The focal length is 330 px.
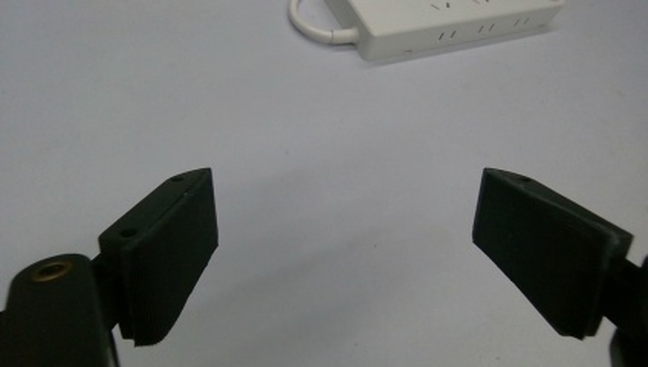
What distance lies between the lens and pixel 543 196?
0.08m

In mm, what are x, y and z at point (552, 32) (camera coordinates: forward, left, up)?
(324, -225, 149)

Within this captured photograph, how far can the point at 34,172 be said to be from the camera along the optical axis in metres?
0.18

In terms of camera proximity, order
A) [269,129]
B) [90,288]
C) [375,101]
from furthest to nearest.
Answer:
[375,101] > [269,129] > [90,288]

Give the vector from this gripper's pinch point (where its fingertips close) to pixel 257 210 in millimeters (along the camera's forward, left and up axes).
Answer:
(79, 48, -13)

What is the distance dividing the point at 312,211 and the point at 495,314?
0.385ft

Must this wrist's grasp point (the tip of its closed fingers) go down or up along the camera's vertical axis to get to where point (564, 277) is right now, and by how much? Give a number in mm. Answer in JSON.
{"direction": "down", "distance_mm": 19}

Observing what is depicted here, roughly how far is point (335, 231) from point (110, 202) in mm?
125

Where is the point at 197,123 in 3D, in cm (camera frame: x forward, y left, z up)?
(21.0, 8.0, 3.9)

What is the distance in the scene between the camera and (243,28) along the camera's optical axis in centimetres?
25.8

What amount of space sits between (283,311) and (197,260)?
0.09 meters

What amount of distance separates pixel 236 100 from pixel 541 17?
29.4cm

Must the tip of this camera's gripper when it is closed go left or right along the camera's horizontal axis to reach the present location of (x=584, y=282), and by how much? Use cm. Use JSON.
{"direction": "right", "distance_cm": 4.5}

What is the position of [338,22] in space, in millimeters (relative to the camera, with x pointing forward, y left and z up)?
(279, -12, 136)

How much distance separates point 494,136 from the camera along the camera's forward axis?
0.803ft

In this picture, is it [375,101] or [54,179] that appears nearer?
[54,179]

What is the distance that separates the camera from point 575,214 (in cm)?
7.3

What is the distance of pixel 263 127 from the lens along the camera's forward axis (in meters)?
0.22

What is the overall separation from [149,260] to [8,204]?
0.17m

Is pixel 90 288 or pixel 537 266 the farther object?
pixel 537 266

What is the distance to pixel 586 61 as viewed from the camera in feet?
1.02

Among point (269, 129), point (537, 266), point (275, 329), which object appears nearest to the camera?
point (537, 266)

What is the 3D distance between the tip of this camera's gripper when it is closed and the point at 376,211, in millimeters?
93

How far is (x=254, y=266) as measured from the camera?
0.576 feet

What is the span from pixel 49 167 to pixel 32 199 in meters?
0.02

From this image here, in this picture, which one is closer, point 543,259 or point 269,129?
point 543,259

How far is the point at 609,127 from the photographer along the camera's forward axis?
10.69 inches
